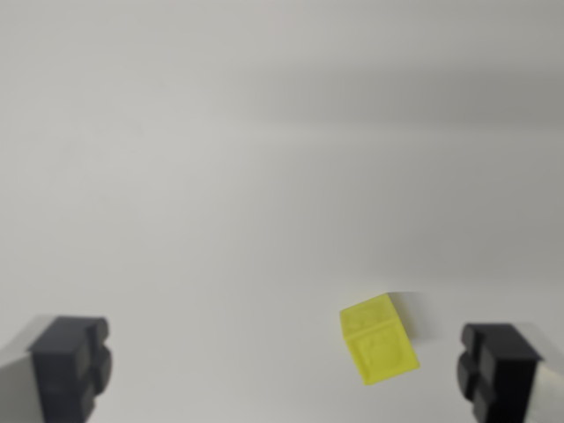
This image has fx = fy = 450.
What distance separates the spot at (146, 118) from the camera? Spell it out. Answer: Forty-two centimetres.
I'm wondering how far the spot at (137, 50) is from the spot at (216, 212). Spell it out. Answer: Sixteen centimetres.
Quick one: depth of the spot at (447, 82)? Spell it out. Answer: Forty centimetres.
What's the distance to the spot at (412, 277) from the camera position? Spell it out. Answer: Forty-five centimetres.
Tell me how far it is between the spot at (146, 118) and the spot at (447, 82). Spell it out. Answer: Twenty-eight centimetres.
